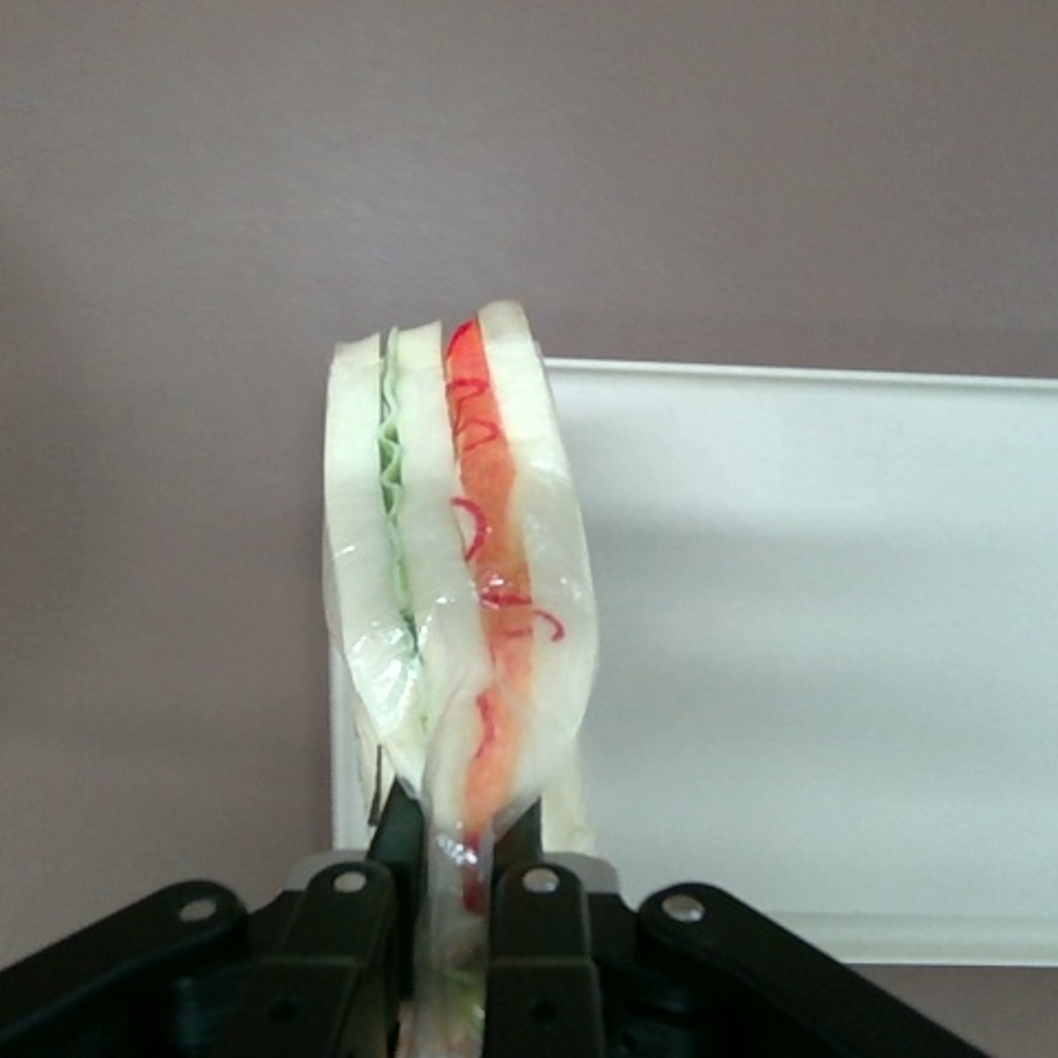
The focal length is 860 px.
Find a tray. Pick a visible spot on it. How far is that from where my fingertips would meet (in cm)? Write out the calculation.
Where the fingertips would meet: at (471, 814), depth ≈ 16.3 cm
Tray: at (913, 607), depth ≈ 36.5 cm
Forward = object depth - fingertip depth = 36.5 - 16.3 = 20.2 cm
Right of the fingertips ≈ 17.4 cm
Down from the fingertips ≈ -2.4 cm
Distance = sqrt(forward^2 + right^2 + down^2) = sqrt(20.2^2 + 17.4^2 + (-2.4)^2) = 26.8 cm
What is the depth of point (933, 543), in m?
0.360
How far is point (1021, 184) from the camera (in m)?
0.332
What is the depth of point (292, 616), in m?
0.364
